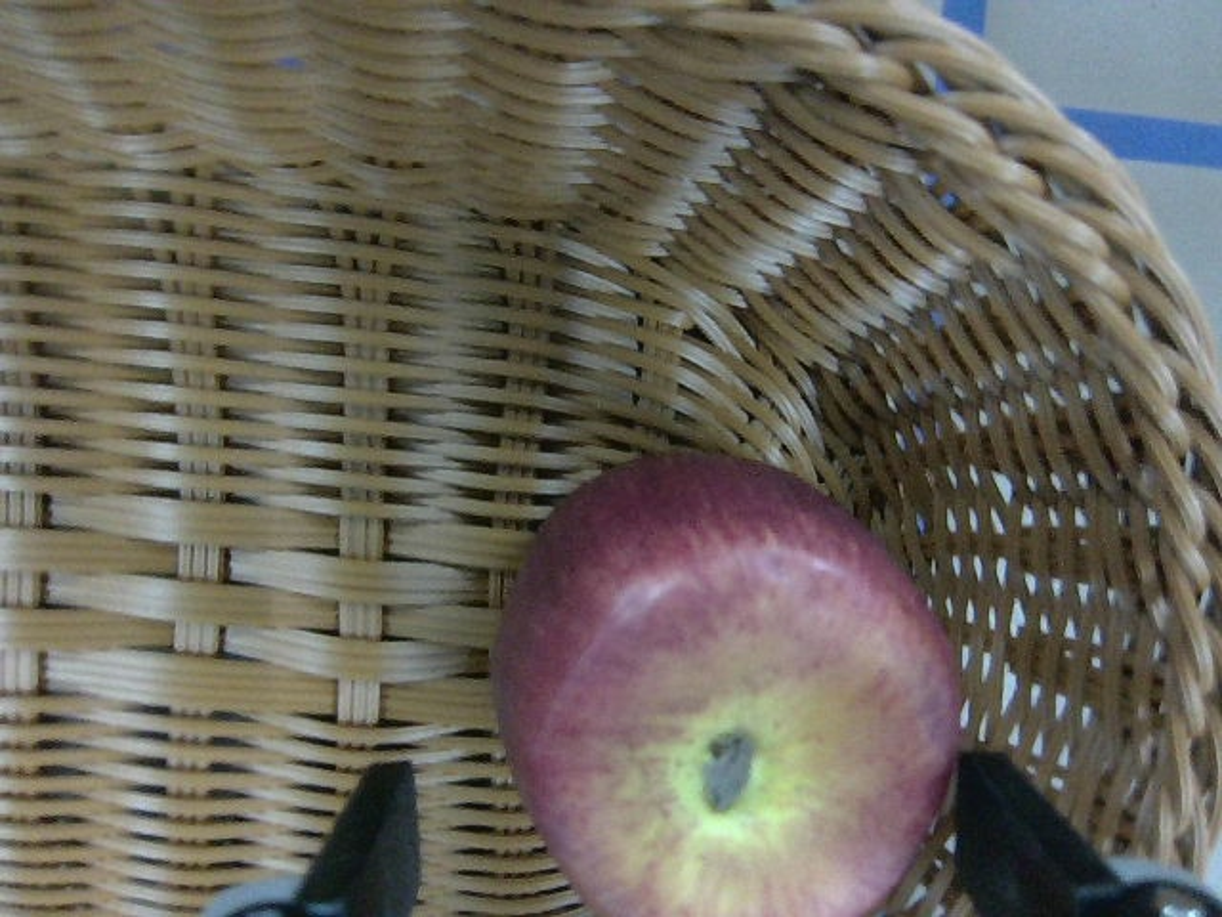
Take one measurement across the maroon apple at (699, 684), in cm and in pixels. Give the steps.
Actual size: about 7.3 cm
Opposite edges: (493, 684), (957, 684)
Size in pixels = 957 - 493 = 464 px
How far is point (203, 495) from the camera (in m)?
0.18
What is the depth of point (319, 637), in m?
0.19
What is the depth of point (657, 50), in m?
0.13
